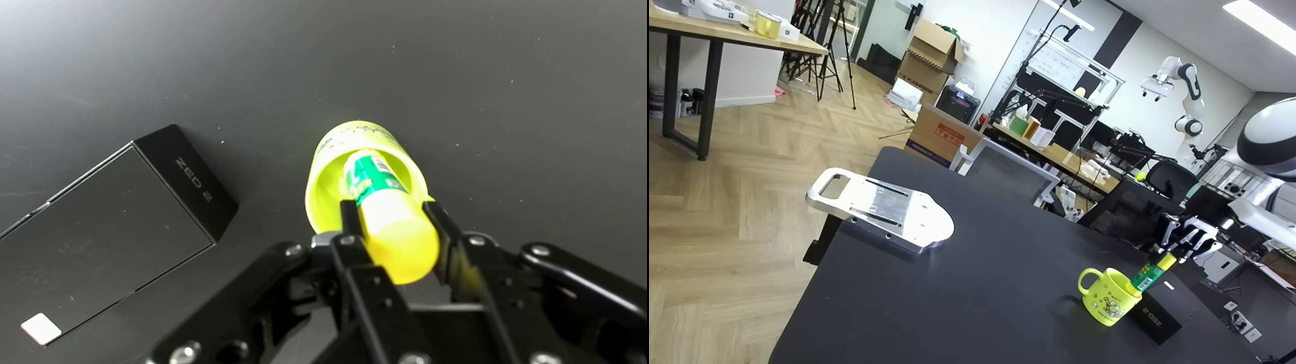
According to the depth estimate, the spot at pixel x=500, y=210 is 0.364 m from the camera.
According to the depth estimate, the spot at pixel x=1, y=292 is 0.314 m from the camera.
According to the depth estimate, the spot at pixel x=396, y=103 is 0.331 m from the camera.
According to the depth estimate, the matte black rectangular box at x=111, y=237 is 0.295 m from the camera.
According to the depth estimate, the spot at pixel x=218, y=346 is 0.081 m from the camera.
